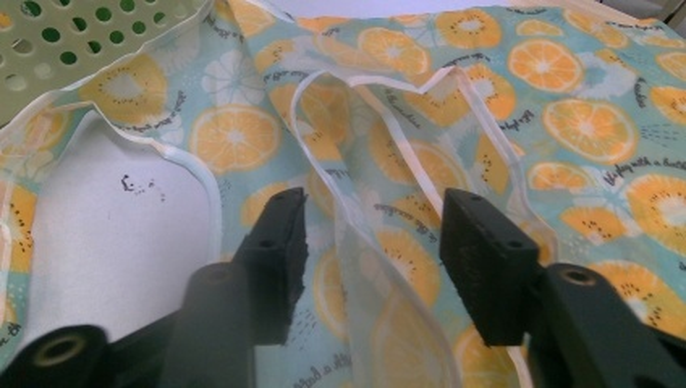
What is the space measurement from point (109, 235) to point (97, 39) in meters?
0.126

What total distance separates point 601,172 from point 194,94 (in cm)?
24.4

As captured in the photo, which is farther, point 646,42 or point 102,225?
point 646,42

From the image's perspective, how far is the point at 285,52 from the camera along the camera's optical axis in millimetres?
218

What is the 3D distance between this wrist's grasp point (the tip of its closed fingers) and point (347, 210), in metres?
0.052

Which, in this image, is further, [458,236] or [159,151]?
[159,151]

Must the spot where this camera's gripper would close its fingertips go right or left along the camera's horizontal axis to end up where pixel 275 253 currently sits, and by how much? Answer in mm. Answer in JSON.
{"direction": "left", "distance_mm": 22}

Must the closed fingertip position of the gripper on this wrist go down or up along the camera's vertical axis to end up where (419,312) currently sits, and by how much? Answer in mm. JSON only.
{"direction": "down", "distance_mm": 38}

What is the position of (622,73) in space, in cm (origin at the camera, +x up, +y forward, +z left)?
(8.0, 23.2, -18.6)

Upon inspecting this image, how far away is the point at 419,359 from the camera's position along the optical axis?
122mm

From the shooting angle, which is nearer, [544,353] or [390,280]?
[544,353]

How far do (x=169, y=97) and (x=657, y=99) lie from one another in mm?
309

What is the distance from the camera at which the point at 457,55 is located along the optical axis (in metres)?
0.239

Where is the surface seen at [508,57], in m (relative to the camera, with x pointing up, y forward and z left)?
(0.093, 0.239, -0.114)

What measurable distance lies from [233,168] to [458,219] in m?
0.136

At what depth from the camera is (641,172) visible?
7.59 inches

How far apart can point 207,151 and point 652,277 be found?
0.230 meters

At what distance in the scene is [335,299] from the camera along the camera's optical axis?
0.151 metres

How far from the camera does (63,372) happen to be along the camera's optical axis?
0.165 ft

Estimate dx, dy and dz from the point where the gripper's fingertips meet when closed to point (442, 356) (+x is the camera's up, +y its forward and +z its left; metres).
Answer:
(-0.050, 0.010, -0.026)

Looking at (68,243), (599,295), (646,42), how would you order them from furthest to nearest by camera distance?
(646,42), (68,243), (599,295)

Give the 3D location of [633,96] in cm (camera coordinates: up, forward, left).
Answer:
(6.2, 22.1, -18.5)

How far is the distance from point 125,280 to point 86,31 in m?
0.152

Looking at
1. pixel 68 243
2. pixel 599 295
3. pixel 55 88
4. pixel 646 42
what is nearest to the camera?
pixel 599 295

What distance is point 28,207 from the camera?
0.181 meters

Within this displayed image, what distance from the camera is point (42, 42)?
19.4 cm

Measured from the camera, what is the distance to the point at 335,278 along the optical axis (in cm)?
15.5
